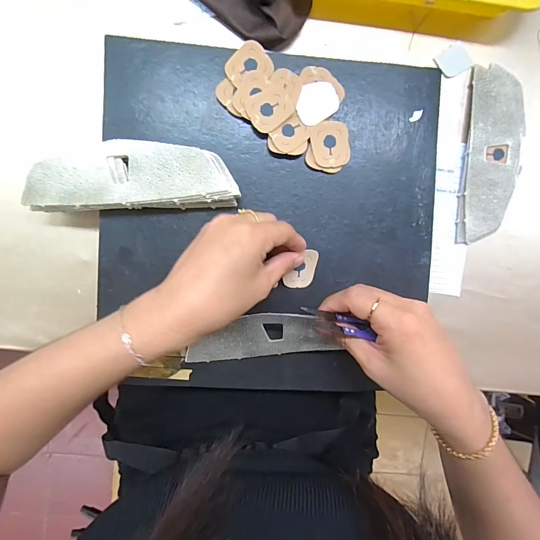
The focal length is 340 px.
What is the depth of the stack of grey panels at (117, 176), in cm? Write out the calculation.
Opposite edges: (24, 185), (235, 181)
Real span ≈ 18.0 cm
Span in pixels = √((235 − 24)² + (185 − 181)²) = 211 px
Depth = focal length × real span ÷ span in pixels = 340 × 18.0 ÷ 211 = 29.0 cm
